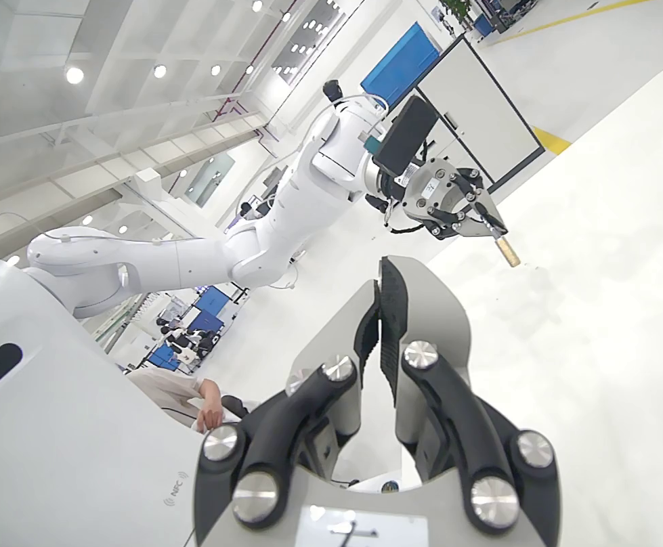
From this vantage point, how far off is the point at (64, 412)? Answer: Estimated at 338 millimetres.
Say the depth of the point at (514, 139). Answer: 2066 millimetres.
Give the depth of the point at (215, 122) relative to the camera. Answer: It's roughly 6507 millimetres from the lens.
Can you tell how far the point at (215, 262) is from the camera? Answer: Somewhere near 576 millimetres.
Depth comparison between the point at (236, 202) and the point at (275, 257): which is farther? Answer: The more distant is the point at (236, 202).
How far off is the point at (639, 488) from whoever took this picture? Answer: The depth is 181 millimetres.
